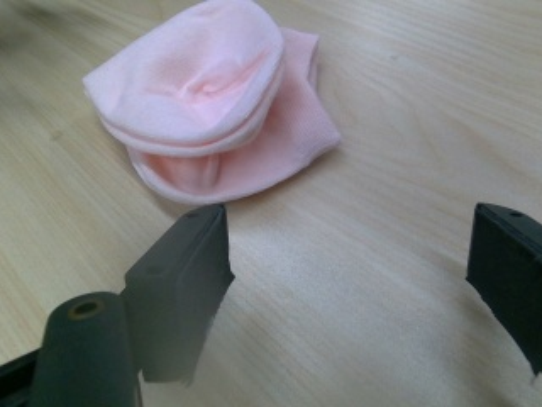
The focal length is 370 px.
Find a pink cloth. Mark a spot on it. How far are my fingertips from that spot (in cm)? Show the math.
Where the fingertips would meet: at (346, 231), depth ≈ 11.2 cm
Pink cloth: at (202, 95), depth ≈ 15.4 cm
Forward = object depth - fingertip depth = 15.4 - 11.2 = 4.2 cm
Right of the fingertips ≈ -5.7 cm
Down from the fingertips ≈ -5.4 cm
Straight-line distance = √(forward² + right² + down²) = √(4.2² + (-5.7)² + (-5.4)²) = 8.9 cm
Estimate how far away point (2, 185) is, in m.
0.157
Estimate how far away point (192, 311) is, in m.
0.074
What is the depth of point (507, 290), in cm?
8.1
